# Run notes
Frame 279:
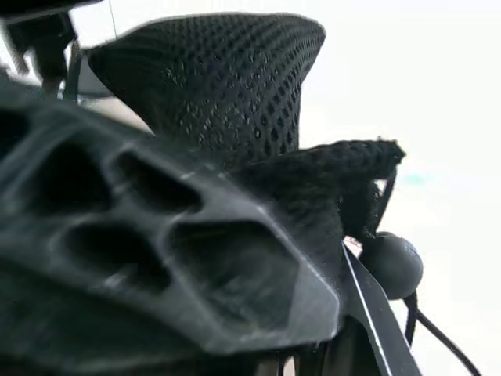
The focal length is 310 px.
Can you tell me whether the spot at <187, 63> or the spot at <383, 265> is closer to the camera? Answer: The closer one is the spot at <187, 63>.
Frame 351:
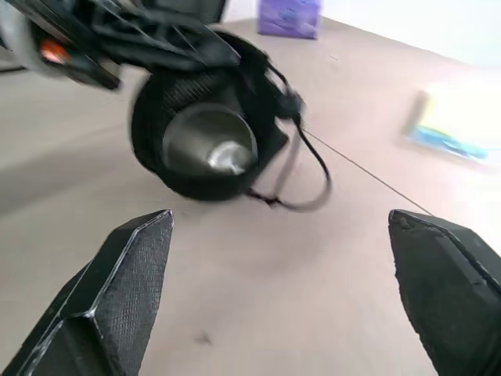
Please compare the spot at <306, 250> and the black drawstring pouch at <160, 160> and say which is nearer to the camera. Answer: The black drawstring pouch at <160, 160> is in front.
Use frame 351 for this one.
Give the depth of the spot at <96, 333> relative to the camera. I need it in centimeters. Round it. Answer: The depth is 6 centimeters.
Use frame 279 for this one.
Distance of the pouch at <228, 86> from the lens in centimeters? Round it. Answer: The depth is 7 centimeters.
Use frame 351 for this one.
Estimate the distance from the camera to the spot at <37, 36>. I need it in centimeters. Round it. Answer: About 16 centimeters.
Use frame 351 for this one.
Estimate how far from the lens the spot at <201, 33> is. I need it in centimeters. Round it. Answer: The depth is 16 centimeters.
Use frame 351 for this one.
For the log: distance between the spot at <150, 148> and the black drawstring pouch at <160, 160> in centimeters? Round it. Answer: They're about 1 centimeter apart.
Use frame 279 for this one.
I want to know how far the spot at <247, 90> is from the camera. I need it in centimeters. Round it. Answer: 7 centimeters or so.
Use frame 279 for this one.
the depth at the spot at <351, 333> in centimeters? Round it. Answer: The spot at <351, 333> sits about 6 centimeters away.
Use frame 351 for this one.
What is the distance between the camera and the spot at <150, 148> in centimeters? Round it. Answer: About 20 centimeters from the camera.
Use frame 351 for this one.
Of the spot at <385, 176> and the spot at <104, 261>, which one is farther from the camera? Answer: The more distant is the spot at <385, 176>.
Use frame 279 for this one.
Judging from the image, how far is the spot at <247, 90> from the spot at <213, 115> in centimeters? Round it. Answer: The distance is about 1 centimeter.
